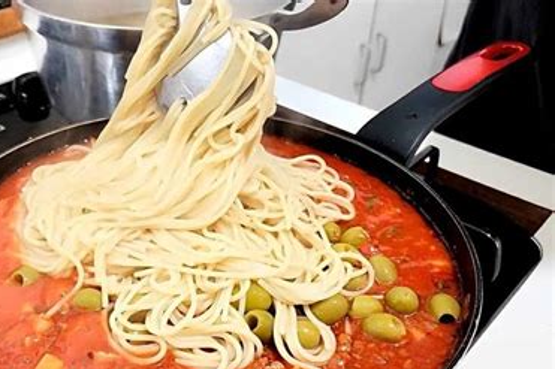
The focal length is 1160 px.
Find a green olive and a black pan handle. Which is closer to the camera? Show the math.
Green olive: at (383, 327), depth ≈ 61.7 cm
Black pan handle: at (439, 100), depth ≈ 72.3 cm
Comparison: 61.7 < 72.3
Closer: green olive
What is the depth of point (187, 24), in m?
0.656
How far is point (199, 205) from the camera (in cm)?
67.7
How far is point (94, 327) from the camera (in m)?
0.620
